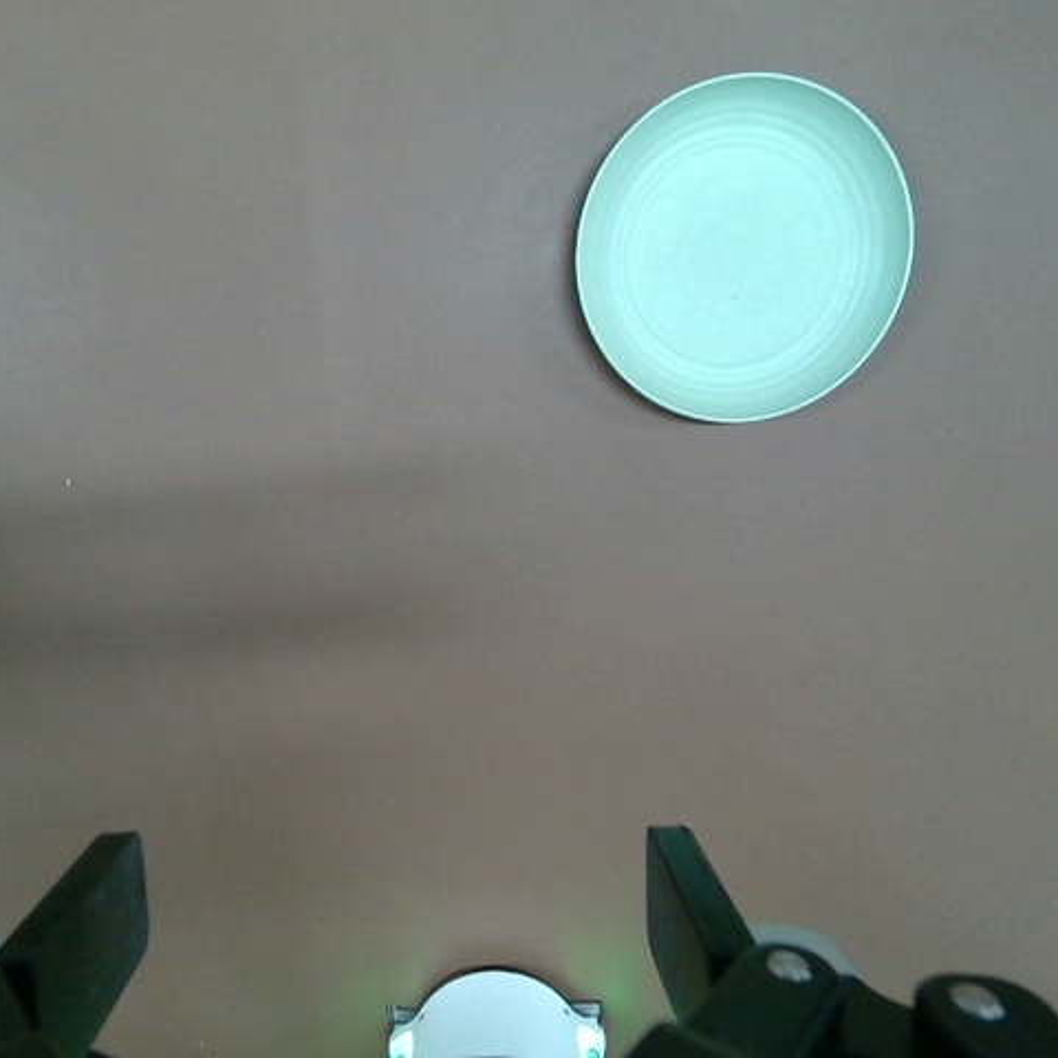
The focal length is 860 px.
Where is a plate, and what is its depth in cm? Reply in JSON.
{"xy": [743, 247], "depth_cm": 58.1}
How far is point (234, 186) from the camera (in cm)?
58.9
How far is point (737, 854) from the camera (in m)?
0.691
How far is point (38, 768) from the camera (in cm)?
69.8
